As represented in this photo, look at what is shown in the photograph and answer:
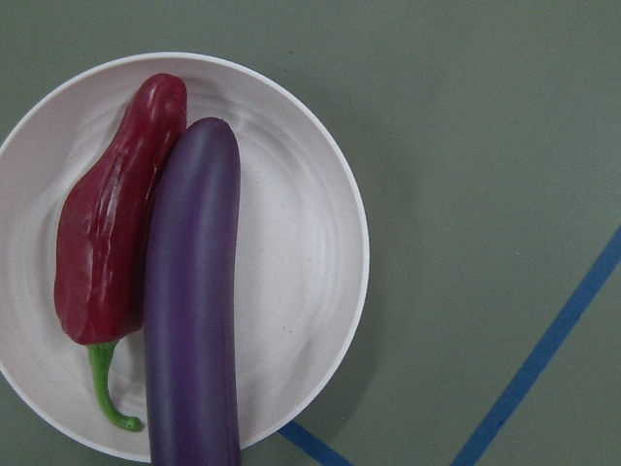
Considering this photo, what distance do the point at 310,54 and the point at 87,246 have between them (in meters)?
0.15

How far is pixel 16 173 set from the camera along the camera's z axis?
0.763 ft

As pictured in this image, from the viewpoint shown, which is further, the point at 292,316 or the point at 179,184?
the point at 292,316

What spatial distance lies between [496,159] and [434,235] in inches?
2.04

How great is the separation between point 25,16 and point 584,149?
32.0cm

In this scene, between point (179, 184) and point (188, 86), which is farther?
point (188, 86)

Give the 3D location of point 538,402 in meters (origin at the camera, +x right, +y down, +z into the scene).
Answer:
(0.118, 0.087, 0.233)

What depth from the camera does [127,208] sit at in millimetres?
211

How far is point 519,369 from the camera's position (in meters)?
0.23

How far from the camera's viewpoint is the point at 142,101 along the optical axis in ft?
0.71

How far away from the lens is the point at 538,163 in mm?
237

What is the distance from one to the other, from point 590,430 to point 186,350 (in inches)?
8.16

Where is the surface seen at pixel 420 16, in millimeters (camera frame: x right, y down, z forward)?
(60, -119, 244)

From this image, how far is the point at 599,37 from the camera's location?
0.24 metres

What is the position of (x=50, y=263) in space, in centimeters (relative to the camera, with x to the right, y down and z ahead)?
(-14.1, 1.6, 24.5)

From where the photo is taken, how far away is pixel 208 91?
0.768ft

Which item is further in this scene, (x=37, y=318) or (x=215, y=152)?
(x=37, y=318)

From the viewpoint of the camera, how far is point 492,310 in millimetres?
236

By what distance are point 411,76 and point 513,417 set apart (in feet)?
0.62

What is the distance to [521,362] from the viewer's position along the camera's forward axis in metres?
0.23

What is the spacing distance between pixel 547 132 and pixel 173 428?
0.23 metres
